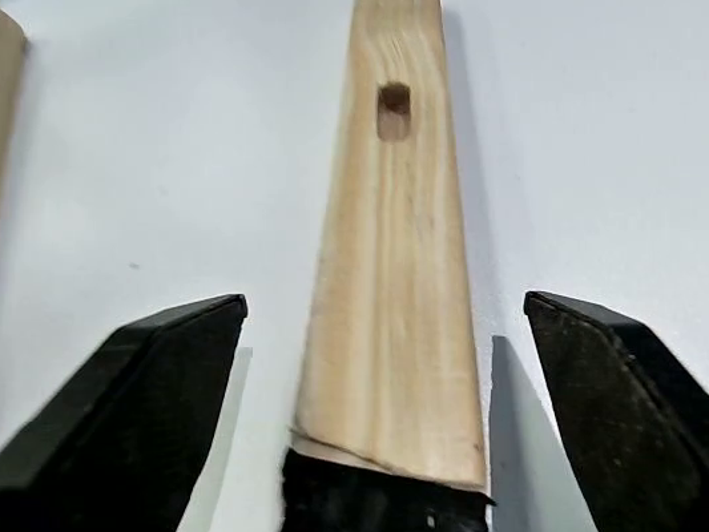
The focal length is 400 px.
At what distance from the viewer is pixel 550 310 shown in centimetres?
8.8

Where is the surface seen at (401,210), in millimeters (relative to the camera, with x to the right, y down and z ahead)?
(13, -15, 113)

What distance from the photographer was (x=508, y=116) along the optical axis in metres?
0.17

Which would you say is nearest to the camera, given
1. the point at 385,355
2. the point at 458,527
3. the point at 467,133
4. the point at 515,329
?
the point at 458,527

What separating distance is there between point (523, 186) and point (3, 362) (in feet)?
0.62

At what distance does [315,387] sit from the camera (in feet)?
0.29

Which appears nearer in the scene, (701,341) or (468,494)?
(468,494)

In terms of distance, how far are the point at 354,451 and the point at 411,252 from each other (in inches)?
2.00

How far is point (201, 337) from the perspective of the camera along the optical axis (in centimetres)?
8.2

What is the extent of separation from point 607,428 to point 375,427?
4.2cm

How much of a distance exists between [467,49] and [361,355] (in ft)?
0.53

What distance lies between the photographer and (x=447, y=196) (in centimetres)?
11.4

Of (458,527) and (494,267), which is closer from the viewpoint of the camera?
(458,527)

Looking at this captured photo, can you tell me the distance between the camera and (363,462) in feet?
0.26

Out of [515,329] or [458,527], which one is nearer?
[458,527]

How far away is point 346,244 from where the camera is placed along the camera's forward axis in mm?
110

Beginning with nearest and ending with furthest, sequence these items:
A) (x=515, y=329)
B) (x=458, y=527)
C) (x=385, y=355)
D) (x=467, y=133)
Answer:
(x=458, y=527), (x=385, y=355), (x=515, y=329), (x=467, y=133)

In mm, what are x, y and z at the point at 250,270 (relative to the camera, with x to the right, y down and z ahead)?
(-37, 2, 145)

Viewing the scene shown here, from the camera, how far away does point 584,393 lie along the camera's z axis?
0.07 m

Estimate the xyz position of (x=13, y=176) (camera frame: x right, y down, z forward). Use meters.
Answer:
(-0.146, -0.038, 0.180)

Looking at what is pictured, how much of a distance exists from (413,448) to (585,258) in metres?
0.09

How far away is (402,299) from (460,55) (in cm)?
14.0

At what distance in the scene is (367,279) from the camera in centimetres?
10.3
